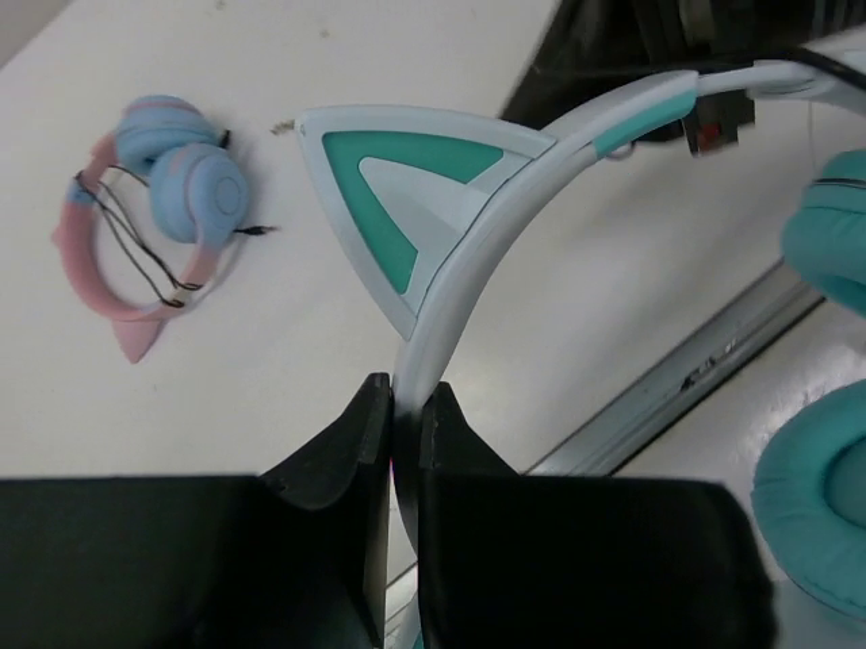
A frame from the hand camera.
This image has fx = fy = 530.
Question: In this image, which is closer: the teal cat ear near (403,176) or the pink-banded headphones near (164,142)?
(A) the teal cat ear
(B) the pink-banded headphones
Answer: A

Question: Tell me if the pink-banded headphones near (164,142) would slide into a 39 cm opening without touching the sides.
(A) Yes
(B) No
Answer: A

